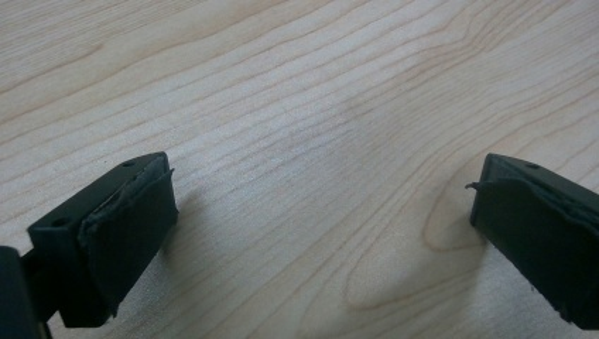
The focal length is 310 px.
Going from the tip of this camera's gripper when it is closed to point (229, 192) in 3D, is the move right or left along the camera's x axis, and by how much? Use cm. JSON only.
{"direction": "left", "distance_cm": 3.3}

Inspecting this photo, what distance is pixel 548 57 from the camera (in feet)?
0.41

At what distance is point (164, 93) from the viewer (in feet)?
0.38

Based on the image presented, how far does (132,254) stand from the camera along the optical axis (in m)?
0.07

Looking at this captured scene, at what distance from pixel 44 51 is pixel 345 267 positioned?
14.1cm

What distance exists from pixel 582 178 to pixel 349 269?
3.43 inches

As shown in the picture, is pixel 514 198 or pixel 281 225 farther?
pixel 281 225

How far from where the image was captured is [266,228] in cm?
9.7

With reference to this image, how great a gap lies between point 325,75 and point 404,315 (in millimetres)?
87

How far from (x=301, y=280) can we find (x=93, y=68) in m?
0.11

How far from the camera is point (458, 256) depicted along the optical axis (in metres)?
0.10

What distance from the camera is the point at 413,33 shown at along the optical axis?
12.8 cm

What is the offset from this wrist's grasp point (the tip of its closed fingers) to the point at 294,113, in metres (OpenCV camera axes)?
(-0.012, -0.022, 0.001)

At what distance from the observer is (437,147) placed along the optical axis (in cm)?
10.8

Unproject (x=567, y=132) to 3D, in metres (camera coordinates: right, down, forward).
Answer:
(0.097, -0.014, 0.111)

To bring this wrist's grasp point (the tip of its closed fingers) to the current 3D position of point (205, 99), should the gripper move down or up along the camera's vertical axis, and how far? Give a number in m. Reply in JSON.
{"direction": "up", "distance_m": 0.028}

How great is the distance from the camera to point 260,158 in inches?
4.17

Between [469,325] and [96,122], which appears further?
[96,122]

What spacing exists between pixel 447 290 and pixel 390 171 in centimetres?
4.0

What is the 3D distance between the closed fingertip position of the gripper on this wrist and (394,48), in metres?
0.06

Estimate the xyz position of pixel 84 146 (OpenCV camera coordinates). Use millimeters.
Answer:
(-75, -8, 106)

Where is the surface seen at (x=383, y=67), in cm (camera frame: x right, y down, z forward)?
(3.3, -4.1, 12.1)

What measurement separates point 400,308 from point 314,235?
0.108ft

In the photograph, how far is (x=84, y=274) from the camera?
2.16 inches

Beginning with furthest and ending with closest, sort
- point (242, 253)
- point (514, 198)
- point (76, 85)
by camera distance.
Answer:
point (76, 85), point (242, 253), point (514, 198)

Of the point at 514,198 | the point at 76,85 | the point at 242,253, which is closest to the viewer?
the point at 514,198
